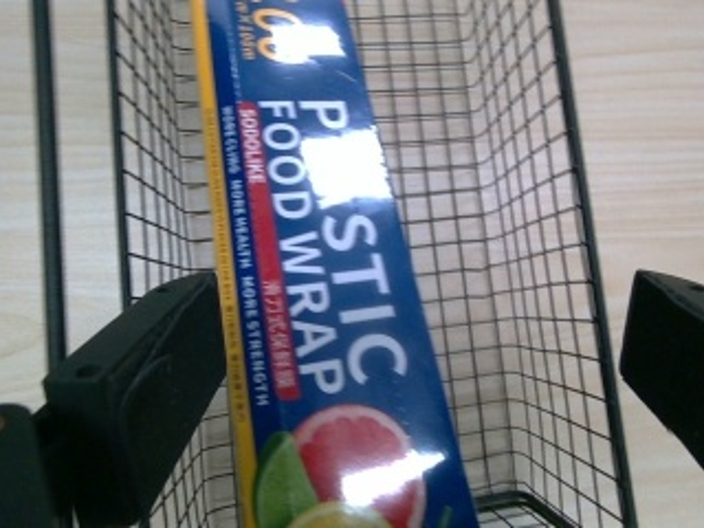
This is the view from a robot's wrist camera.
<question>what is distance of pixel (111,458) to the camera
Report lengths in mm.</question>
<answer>Around 63 millimetres.</answer>
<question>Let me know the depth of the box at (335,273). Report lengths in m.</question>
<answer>0.122 metres.</answer>
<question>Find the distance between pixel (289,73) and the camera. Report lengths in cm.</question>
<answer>14.6 centimetres or so.</answer>
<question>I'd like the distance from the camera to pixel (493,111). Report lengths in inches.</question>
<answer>Its depth is about 9.4 inches.</answer>
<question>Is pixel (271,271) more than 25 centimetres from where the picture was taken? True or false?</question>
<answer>false</answer>
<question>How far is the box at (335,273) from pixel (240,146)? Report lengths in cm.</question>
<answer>4.6 centimetres or so.</answer>
